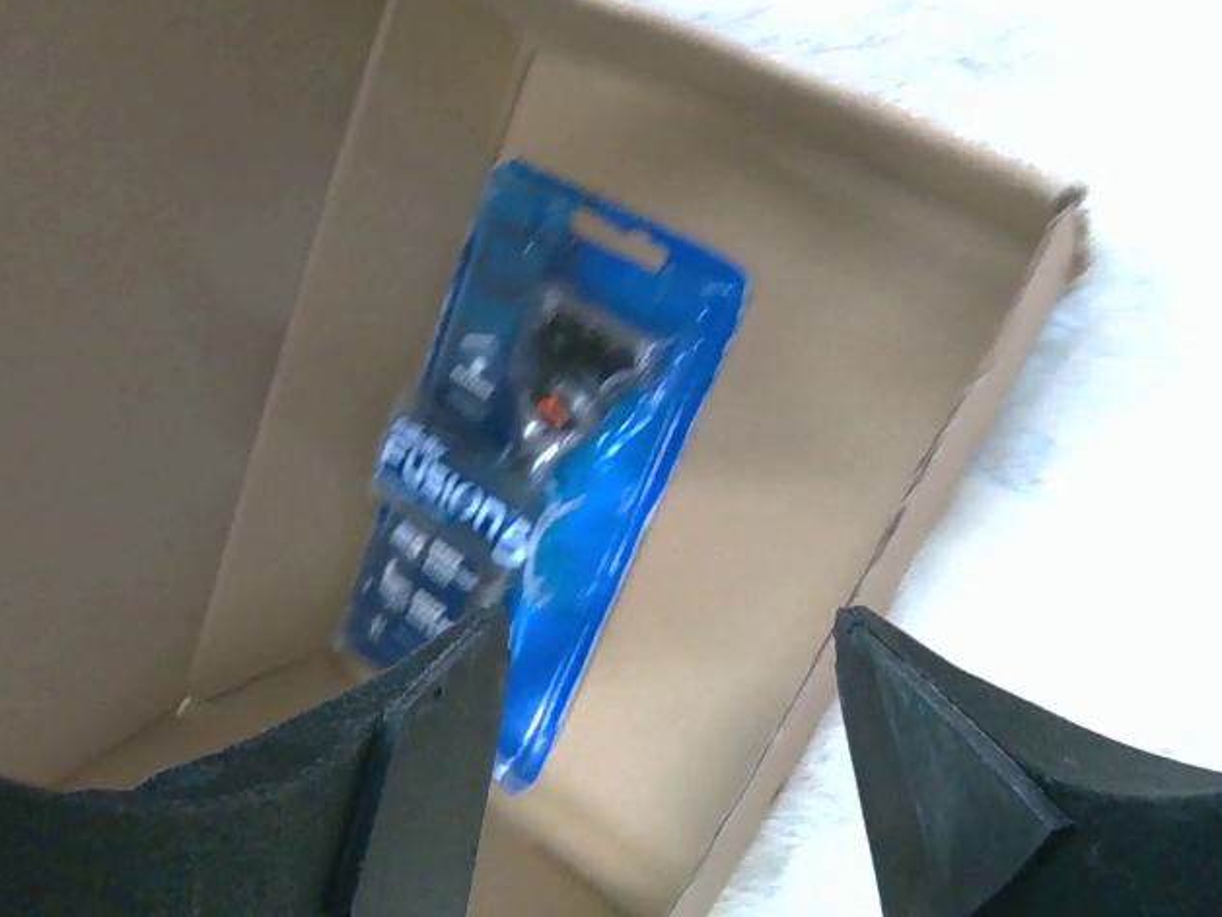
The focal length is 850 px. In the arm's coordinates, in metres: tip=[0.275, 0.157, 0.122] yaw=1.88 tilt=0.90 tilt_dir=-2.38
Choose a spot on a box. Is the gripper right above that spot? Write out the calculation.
Box: pixel (166, 168)
Going straight down, the gripper lands at: (851, 543)
Gap right in the image ≈ -0.111 m
Gap up in the image ≈ 0.087 m
Image right, in the arm's axes = (cos(yaw), sin(yaw)) = (cos(1.88), sin(1.88)) = (-0.304, 0.953)
Image up, in the arm's axes = (-sin(yaw), cos(yaw)) = (-0.953, -0.304)
Move = gap right * image right + gap up * image up = -0.111 * (-0.304, 0.953) + 0.087 * (-0.953, -0.304) = (-0.049, -0.132) m
New position = tip + move = (0.275, 0.157) + (-0.049, -0.132) = (0.226, 0.025) m
Length of the move = sqrt((-0.049)^2 + (-0.132)^2) = 0.141 m
Lined up (within 0.02 m)? 0.141 >= 0.02, so no
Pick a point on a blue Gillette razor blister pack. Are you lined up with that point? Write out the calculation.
Blue Gillette razor blister pack: pixel (532, 440)
Going straight down, the gripper lands at: (851, 543)
Gap right in the image ≈ -0.102 m
Gap up in the image ≈ 0.028 m
Image right, in the arm's axes = (cos(yaw), sin(yaw)) = (cos(1.88), sin(1.88)) = (-0.304, 0.953)
Image up, in the arm's axes = (-sin(yaw), cos(yaw)) = (-0.953, -0.304)
Move = gap right * image right + gap up * image up = -0.102 * (-0.304, 0.953) + 0.028 * (-0.953, -0.304) = (0.004, -0.106) m
New position = tip + move = (0.275, 0.157) + (0.004, -0.106) = (0.279, 0.051) m
Length of the move = sqrt(0.004^2 + (-0.106)^2) = 0.106 m
Lined up (within 0.02 m)? 0.106 >= 0.02, so no
